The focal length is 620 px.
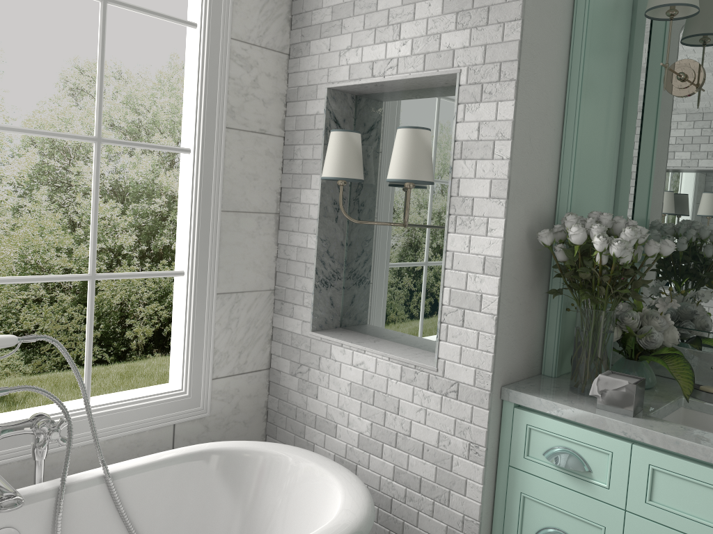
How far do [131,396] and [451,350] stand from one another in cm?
131

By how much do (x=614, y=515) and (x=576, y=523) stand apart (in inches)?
5.5

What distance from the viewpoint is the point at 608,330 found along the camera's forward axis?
212 centimetres

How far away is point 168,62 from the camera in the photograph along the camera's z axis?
7.91m

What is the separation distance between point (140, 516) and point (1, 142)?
574cm

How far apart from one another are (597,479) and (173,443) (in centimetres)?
170

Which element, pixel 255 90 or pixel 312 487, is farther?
pixel 255 90

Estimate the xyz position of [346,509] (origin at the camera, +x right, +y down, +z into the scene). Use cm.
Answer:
(-3, 87, 201)

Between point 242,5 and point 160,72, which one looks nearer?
point 242,5

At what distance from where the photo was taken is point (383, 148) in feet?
8.95

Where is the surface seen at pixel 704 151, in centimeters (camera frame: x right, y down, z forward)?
(135, -35, 240)

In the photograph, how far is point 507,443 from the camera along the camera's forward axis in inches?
85.9

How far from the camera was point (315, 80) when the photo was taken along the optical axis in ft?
9.06

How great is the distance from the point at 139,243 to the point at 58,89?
2.05 m

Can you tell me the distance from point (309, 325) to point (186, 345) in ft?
1.77

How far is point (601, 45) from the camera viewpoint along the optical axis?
7.83 ft

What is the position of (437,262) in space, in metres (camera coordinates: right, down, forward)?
(0.33, 0.09, 2.52)

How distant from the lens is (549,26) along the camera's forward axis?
2203mm

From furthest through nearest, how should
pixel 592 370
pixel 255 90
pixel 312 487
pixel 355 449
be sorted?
pixel 255 90, pixel 355 449, pixel 312 487, pixel 592 370

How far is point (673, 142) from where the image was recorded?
8.12 feet

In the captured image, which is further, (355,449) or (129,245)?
(129,245)

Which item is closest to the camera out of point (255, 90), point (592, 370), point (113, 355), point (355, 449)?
point (592, 370)

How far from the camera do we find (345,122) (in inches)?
111
